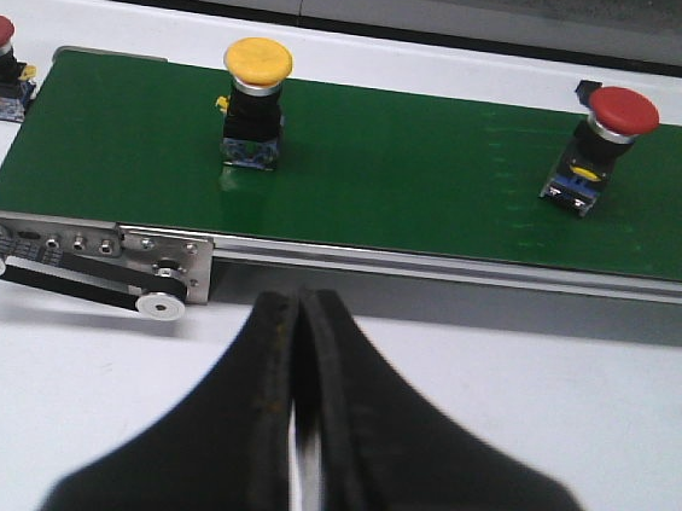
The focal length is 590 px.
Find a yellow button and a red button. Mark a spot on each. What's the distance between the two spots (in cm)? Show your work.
Yellow button: at (260, 61), depth ~ 32.7 cm
Red button: at (624, 111), depth ~ 33.3 cm
Gap across the image ~ 20.5 cm
Depth gap = 33.3 - 32.7 = 0.6 cm
Distance = sqrt(gap across the image**2 + depth gap**2) = sqrt(20.5**2 + 0.6**2) = 20.5 cm
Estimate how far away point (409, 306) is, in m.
0.401
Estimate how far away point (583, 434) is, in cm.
35.6
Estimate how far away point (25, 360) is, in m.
0.341
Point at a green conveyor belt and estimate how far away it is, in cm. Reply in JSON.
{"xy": [396, 172], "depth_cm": 38.4}
